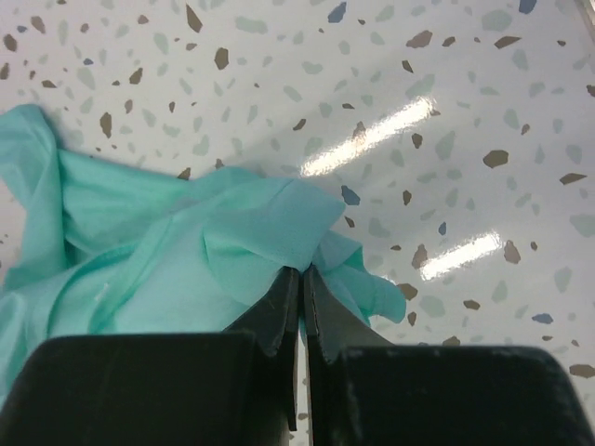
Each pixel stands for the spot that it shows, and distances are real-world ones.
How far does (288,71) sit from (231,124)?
0.234 ft

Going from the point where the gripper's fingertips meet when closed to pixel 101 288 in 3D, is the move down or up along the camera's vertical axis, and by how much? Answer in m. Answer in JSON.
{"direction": "down", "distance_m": 0.034}

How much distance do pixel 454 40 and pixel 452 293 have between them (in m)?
0.211

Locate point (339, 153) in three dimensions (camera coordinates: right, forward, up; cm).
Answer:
(3.1, 32.4, 6.6)

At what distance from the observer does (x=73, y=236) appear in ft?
1.257

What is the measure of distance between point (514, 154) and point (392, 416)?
320mm

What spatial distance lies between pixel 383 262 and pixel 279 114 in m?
0.163

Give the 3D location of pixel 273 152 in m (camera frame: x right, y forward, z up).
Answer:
(-0.029, 0.337, 0.070)

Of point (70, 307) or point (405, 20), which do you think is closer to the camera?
point (405, 20)

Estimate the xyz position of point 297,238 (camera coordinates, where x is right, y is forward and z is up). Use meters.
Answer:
(-0.003, 0.142, -0.004)

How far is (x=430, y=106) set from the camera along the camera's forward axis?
0.992ft

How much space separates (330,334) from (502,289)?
0.288 metres

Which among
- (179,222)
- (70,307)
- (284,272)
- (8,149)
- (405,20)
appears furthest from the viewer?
(8,149)

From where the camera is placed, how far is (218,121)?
13.52 inches

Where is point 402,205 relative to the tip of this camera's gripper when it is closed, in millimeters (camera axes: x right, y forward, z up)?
(86, 170, 38)

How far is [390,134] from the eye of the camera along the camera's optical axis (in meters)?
0.312

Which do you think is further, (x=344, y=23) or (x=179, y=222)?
(x=344, y=23)

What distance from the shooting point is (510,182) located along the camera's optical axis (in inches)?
11.73

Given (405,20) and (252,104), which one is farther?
(252,104)

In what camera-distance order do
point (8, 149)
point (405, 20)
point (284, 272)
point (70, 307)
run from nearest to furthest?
1. point (284, 272)
2. point (405, 20)
3. point (70, 307)
4. point (8, 149)

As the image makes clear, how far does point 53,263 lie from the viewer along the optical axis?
379 mm

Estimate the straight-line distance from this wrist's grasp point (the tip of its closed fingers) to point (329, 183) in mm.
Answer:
192

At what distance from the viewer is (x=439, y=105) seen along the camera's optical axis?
301 millimetres

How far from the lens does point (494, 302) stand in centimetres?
31.5

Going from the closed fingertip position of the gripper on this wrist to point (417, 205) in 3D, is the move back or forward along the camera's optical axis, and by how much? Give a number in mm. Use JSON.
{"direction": "forward", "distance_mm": 167}

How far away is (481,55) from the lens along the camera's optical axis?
28.8cm

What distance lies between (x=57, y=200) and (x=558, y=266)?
47.7 centimetres
